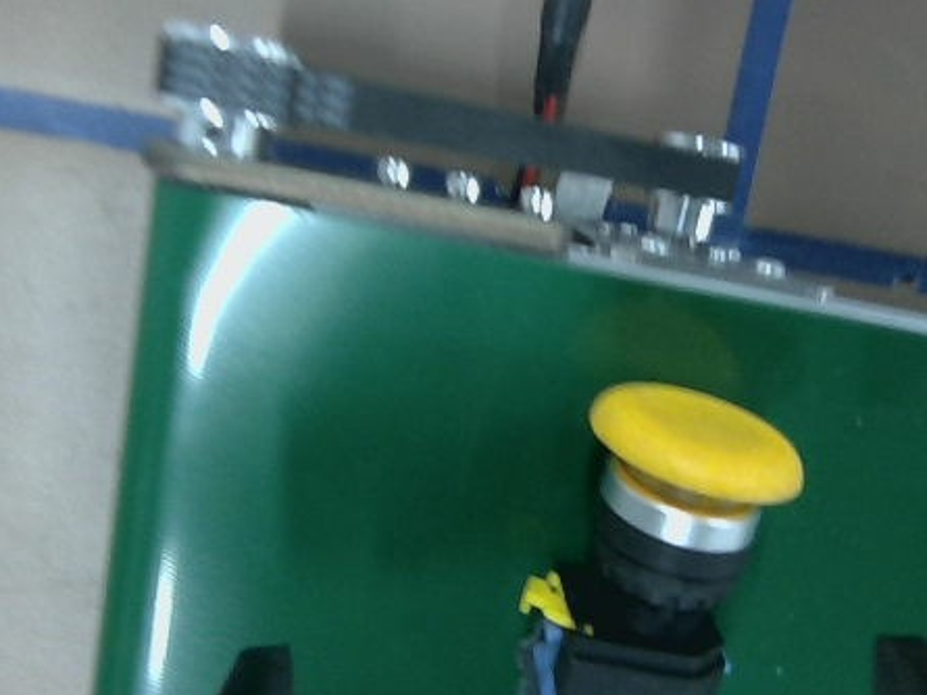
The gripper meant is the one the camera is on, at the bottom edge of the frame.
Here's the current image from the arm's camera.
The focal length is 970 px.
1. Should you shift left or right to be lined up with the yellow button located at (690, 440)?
Right.
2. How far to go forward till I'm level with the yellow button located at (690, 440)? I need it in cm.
2.3 centimetres.
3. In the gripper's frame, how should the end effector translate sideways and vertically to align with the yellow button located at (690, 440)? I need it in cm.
Right by 2.3 centimetres / up by 3.2 centimetres.
